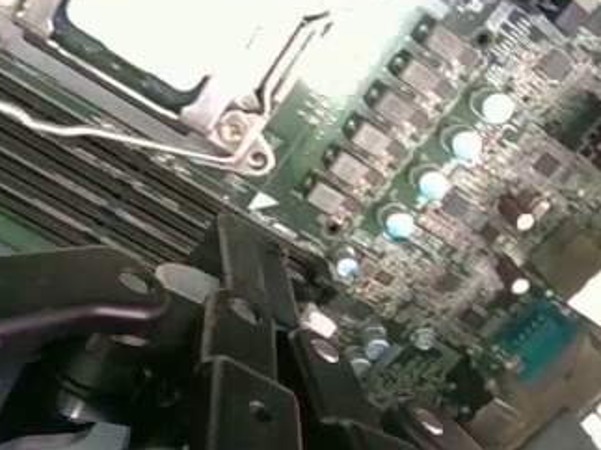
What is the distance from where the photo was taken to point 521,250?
0.812ft

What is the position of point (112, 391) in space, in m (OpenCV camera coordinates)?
(-0.028, 0.025, 0.105)

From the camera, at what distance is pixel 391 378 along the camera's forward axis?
10.34 inches

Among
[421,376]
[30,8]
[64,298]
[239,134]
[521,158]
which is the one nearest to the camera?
[64,298]

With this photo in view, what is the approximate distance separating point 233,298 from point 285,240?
0.360 feet

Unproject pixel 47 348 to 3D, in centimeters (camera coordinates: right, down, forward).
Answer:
(-3.6, 1.8, 10.1)

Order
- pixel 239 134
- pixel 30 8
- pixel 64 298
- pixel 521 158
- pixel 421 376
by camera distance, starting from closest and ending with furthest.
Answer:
pixel 64 298
pixel 30 8
pixel 239 134
pixel 521 158
pixel 421 376

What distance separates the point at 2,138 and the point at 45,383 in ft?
0.403

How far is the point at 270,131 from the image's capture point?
0.717 feet

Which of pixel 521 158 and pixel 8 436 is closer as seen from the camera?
pixel 8 436

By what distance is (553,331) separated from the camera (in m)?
0.250

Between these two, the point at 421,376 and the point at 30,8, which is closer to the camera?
the point at 30,8

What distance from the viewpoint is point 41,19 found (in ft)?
0.621

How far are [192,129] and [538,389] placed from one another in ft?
0.459

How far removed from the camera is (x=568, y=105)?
0.752 ft

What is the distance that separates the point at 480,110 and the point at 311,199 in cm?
5.3

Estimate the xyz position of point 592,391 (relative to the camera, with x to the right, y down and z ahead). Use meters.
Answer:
(0.087, 0.051, 0.232)

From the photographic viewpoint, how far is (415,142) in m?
0.226

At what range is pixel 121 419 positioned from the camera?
4.26 inches

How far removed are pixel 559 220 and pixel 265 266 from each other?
0.429ft

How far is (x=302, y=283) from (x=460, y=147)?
0.201 feet

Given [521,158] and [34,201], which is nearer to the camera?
[34,201]

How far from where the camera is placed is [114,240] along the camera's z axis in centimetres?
22.4
